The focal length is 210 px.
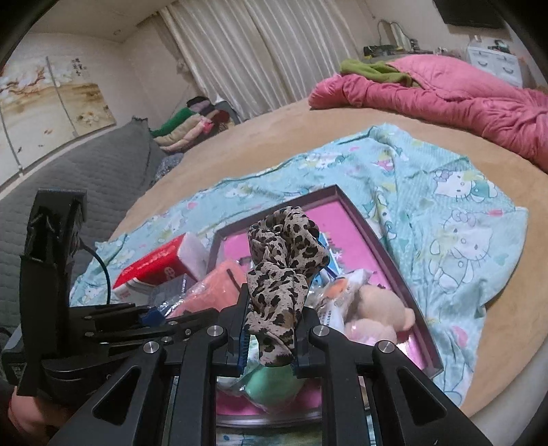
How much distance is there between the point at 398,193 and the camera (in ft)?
0.90

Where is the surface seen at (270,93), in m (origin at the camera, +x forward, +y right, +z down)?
(2.294, 0.002, -1.827)

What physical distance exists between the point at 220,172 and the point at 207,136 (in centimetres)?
127.6

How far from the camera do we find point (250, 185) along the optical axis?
0.52 meters

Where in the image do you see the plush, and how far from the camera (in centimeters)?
(377, 308), 14.3 centimeters

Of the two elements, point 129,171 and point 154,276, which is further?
point 129,171

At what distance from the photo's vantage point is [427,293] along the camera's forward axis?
16.4 cm

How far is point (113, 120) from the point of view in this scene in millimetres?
1359

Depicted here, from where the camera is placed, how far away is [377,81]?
645 millimetres

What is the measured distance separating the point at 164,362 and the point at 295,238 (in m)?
0.09

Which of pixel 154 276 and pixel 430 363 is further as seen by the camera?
pixel 154 276

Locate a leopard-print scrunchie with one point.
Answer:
(284, 261)

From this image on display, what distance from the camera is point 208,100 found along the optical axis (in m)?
2.17

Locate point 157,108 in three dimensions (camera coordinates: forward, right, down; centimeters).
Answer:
(218.8, -152.3, -169.8)

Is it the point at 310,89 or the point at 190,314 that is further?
the point at 310,89

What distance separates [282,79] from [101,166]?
2.35m

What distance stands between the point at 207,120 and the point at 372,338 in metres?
2.06

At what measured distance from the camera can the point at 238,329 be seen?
0.08 meters

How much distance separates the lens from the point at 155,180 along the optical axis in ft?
4.25

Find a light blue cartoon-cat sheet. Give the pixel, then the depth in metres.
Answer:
(445, 212), 0.216 metres
